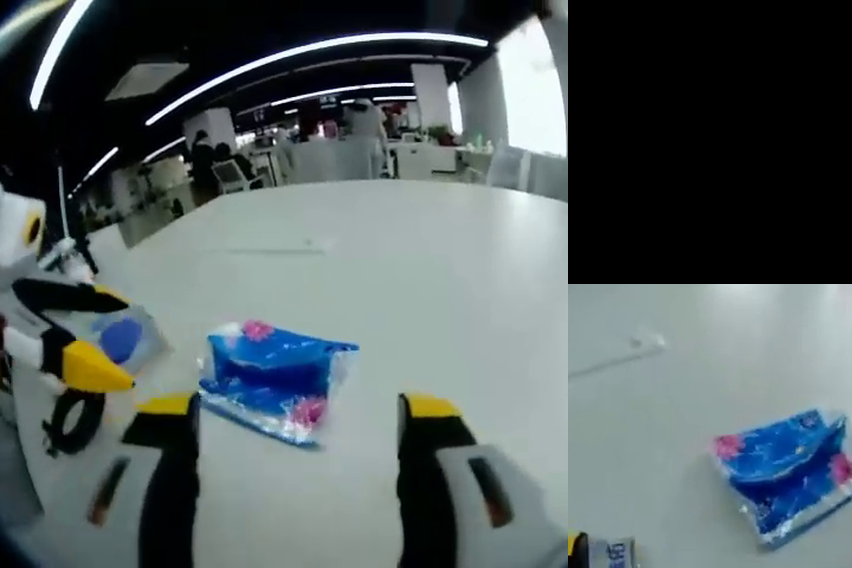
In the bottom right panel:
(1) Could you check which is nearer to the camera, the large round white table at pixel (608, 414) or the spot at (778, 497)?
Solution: spot at (778, 497)
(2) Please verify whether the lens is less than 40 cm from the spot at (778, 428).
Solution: yes
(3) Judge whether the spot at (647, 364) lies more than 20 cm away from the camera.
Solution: yes
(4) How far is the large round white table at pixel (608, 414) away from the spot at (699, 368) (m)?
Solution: 0.133
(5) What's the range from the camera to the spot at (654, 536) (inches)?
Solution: 7.8
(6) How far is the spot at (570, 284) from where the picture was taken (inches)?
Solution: 25.1
